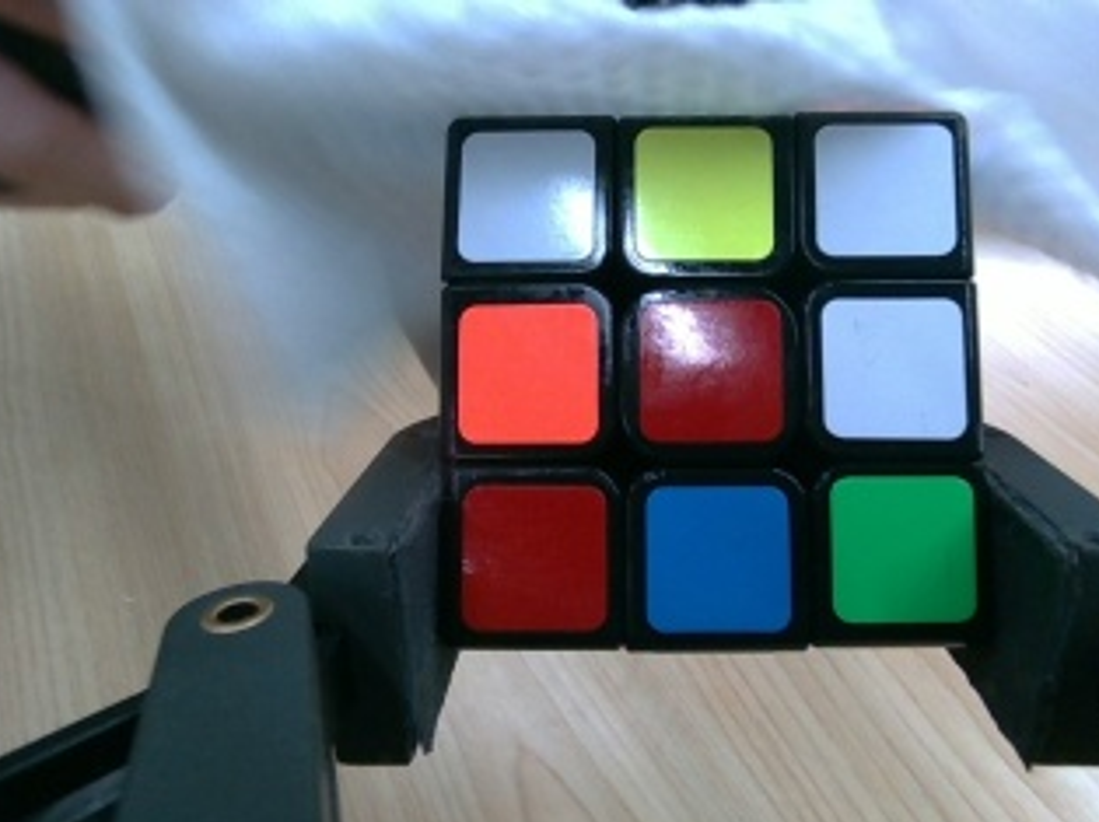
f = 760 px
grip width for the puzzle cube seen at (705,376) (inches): 2.2
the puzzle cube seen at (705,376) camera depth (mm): 81
